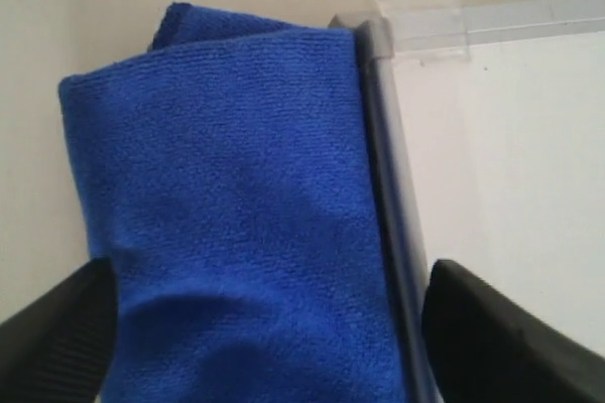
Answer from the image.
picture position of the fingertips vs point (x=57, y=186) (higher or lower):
Lower.
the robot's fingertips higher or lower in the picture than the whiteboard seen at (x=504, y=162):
Lower.
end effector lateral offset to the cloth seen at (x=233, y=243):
Left by 1cm.
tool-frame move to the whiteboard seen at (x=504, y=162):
Right by 7cm; up by 2cm; forward by 5cm.
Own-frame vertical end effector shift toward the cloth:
Up.
